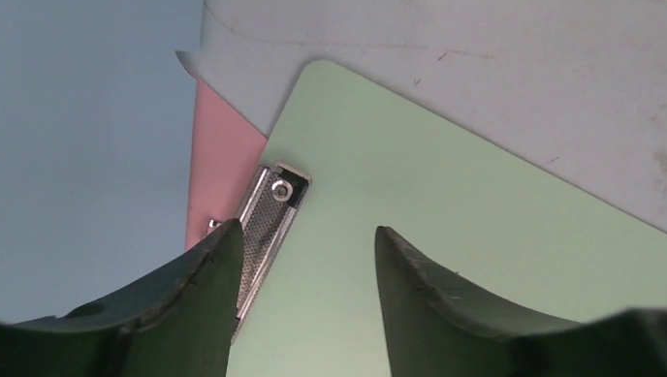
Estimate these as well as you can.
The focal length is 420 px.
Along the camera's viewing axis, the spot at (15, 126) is 20.6 cm out.
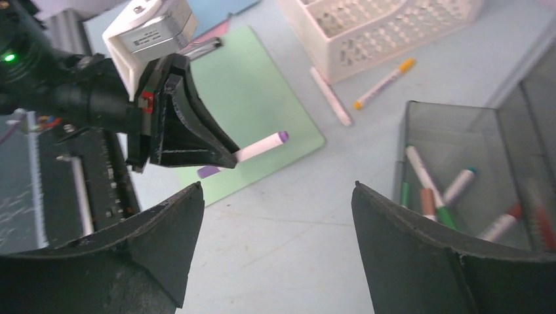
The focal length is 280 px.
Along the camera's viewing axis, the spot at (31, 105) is 22.0 cm out.
